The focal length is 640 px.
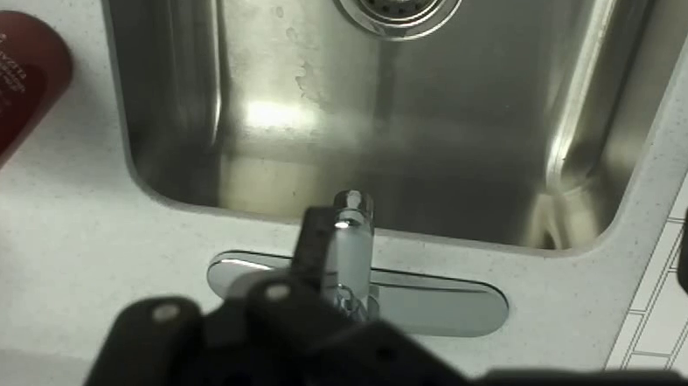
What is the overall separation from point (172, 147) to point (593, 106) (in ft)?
1.24

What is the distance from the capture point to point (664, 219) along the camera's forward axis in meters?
0.47

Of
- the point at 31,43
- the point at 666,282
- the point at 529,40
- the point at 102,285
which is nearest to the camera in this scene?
the point at 31,43

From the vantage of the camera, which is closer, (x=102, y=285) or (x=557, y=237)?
(x=557, y=237)

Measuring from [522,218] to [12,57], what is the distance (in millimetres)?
417

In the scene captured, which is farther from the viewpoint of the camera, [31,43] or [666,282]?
[666,282]

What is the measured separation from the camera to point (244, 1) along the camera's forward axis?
568 mm

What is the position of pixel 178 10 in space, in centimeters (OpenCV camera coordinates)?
(-14.4, -15.9, 55.8)

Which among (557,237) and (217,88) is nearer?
(557,237)

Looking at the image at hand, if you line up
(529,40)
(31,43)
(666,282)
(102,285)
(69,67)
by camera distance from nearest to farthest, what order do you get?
(31,43) → (69,67) → (666,282) → (529,40) → (102,285)

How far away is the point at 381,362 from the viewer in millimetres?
92

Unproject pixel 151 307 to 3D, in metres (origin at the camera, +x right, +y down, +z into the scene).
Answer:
(-0.032, 0.019, 0.111)

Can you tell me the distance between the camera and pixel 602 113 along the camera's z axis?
54.6 cm

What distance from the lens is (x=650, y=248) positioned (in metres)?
0.49

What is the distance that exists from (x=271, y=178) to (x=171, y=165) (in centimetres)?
9.4

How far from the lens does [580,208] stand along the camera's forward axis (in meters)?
0.56

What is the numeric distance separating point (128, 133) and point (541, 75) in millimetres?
357

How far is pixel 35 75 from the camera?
0.41m

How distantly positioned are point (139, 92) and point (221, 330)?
438 millimetres

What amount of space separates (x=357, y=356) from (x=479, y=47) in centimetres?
51.4

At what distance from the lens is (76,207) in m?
0.54

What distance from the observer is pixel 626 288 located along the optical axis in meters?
0.52

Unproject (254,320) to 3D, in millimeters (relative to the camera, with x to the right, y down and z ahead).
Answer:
(-15, 22, 113)
